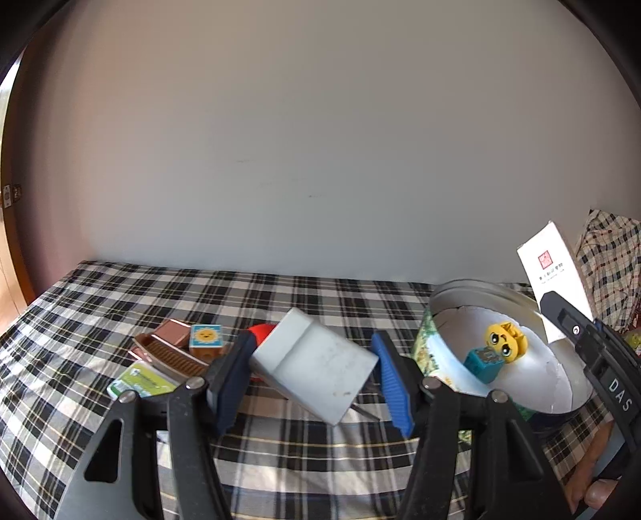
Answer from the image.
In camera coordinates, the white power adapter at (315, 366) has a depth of 3.6 inches.
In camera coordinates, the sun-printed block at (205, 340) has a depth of 8.2 inches.
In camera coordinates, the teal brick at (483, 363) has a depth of 7.7 inches.
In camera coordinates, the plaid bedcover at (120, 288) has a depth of 12.3 inches.
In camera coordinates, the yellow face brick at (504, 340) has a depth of 9.0 inches.
